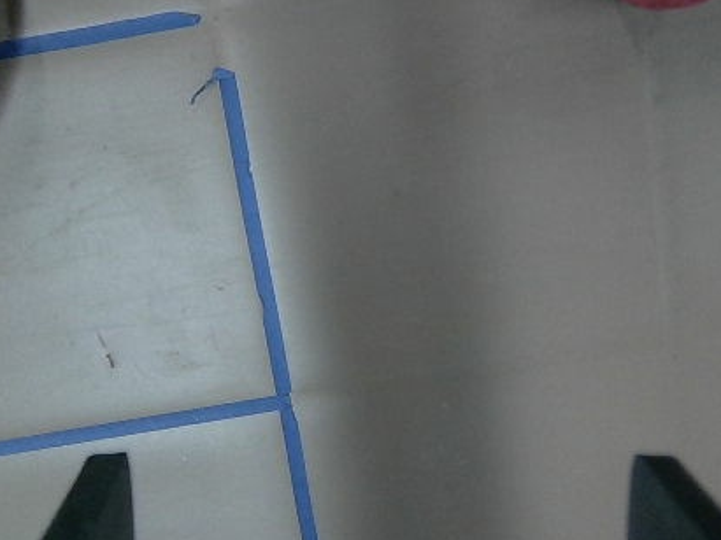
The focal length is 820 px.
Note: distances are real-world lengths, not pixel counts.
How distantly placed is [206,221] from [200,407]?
0.386 ft

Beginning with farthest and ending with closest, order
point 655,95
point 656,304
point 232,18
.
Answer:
point 656,304, point 655,95, point 232,18

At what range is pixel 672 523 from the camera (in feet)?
0.410

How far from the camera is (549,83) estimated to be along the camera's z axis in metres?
0.469

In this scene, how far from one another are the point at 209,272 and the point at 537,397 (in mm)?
216

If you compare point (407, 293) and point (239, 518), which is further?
point (239, 518)

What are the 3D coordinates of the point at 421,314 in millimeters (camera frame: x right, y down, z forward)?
(37, 27, 501)

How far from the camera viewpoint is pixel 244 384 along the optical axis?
50.5 centimetres

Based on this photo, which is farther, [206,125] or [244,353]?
[244,353]

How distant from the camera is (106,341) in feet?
1.612

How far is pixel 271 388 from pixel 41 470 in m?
0.154

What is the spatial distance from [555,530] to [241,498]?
7.94 inches

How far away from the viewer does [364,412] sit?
51.5cm

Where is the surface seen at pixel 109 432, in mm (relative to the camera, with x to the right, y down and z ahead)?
(-156, 101, 507)

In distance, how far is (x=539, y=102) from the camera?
1.548ft

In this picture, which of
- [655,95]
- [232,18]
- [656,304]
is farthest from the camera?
[656,304]

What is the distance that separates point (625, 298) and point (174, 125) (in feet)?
0.944

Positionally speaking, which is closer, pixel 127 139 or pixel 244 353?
pixel 127 139

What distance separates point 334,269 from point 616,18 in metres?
0.215

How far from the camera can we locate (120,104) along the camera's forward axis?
1.490 ft

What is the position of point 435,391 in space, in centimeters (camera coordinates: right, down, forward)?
(4.6, 7.5, 51.5)

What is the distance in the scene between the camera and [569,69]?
46.8cm

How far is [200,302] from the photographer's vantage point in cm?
48.9
